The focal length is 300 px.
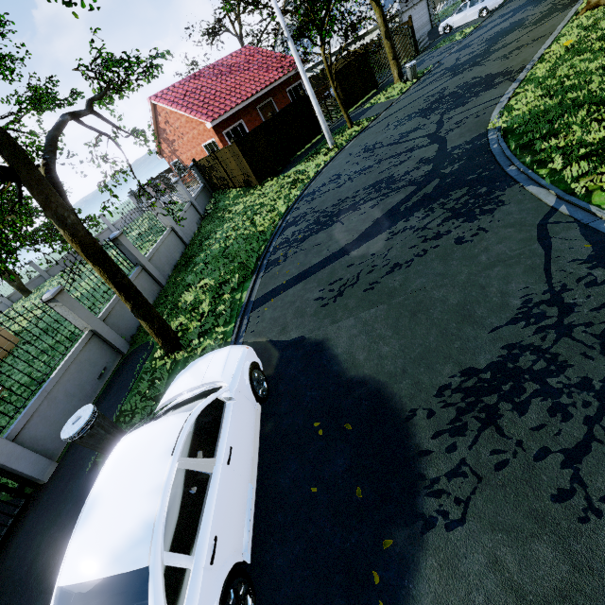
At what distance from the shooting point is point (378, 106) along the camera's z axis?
59.0ft

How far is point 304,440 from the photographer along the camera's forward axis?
4301 mm

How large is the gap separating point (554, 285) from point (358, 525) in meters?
4.05

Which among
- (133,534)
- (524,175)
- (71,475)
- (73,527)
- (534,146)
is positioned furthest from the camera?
(534,146)

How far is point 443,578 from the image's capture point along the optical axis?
268 centimetres

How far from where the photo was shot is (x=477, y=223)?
236 inches

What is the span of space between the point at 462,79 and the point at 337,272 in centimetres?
1337

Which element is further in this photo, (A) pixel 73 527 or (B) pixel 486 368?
(A) pixel 73 527

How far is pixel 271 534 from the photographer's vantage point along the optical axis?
361 centimetres

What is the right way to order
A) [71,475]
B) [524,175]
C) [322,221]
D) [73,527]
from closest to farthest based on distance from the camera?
[73,527] → [71,475] → [524,175] → [322,221]

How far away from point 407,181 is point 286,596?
9.33 m

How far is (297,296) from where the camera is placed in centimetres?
715

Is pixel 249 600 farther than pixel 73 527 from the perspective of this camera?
No

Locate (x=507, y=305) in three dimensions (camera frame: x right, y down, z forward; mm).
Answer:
(2944, 48, 4352)

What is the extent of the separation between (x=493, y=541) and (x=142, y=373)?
7.74 metres

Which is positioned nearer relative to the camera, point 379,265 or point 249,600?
point 249,600

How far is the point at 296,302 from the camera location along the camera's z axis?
7.00 meters

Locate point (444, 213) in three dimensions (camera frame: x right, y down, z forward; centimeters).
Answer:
(319, -200, 679)

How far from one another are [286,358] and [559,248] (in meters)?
4.78

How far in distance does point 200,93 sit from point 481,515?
26770mm

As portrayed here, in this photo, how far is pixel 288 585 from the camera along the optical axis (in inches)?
125

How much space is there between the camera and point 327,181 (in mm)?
12328

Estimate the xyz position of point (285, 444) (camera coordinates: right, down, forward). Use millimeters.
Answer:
(-255, 2074, 4410)
